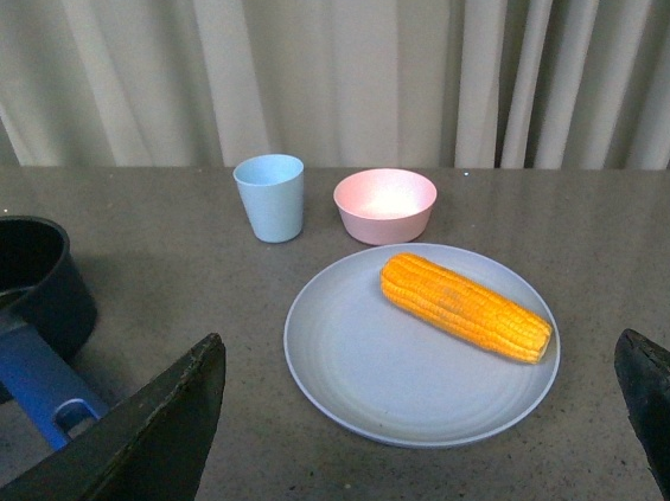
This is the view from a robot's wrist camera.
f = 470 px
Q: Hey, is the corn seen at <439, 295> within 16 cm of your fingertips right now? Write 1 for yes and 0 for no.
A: 0
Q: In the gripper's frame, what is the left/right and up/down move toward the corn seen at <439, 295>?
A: 4.1 cm right / 17.2 cm down
